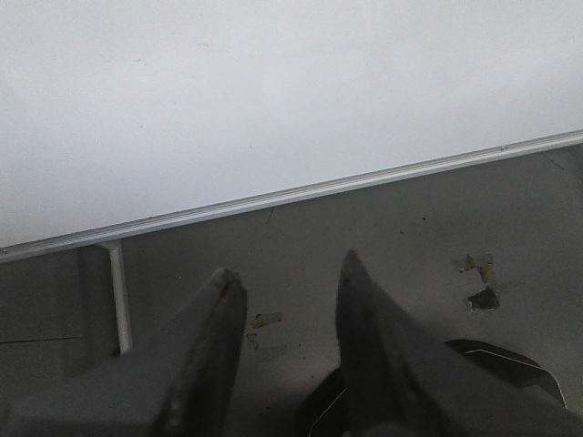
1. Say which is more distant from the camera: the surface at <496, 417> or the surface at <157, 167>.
the surface at <157, 167>
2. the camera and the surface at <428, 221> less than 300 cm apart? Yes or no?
yes
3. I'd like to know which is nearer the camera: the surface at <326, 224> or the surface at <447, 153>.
the surface at <447, 153>
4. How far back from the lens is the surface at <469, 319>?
104.8 cm
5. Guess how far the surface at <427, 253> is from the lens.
109.0 cm
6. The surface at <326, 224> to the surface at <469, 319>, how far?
39.8 cm
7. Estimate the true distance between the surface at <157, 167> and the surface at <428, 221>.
86.5 cm
